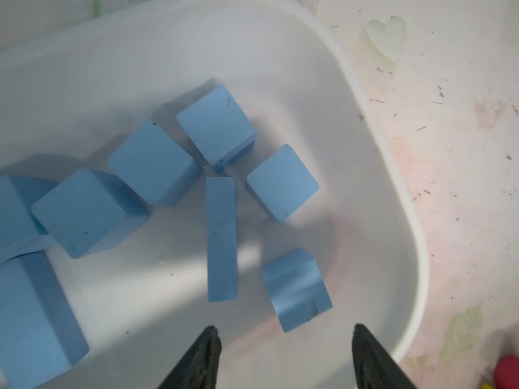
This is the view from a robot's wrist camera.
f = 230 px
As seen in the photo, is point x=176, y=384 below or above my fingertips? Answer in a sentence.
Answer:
In the photo, point x=176, y=384 is below the fingertips.
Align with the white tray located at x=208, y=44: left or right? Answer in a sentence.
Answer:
For alignment with the white tray located at x=208, y=44, the direction of travel is left.
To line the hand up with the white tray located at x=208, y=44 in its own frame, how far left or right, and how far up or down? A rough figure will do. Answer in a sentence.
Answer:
The alignment correction needed for the white tray located at x=208, y=44 in the tool frame is 4 centimetres left and 10 centimetres up.
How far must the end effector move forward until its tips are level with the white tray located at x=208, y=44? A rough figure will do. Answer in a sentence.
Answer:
To be level with the white tray located at x=208, y=44, the gripper must still advance 7 centimetres.
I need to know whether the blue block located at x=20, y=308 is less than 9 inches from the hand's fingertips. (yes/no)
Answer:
Yes.
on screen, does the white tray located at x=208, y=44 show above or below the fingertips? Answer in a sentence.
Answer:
In the image, the white tray located at x=208, y=44 is above the fingertips.
